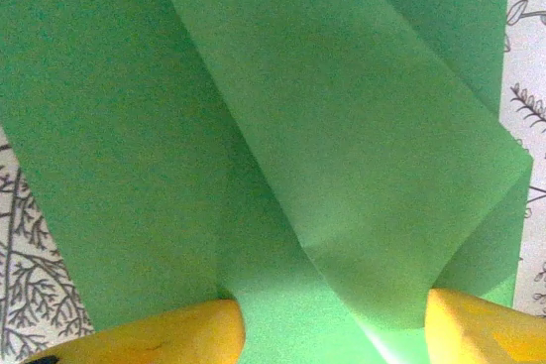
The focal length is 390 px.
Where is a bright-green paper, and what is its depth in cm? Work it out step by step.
Location: (397, 179)
Endpoints: (25, 168), (528, 168)
Apparent size = 528 - 25 = 503 px
Actual size ~ 11.0 cm
Distance = focal length * actual size / apparent size = 390 * 11.0 / 503 = 8.5 cm
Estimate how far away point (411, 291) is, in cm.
9.9
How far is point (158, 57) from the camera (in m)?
0.068
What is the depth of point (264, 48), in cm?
7.2
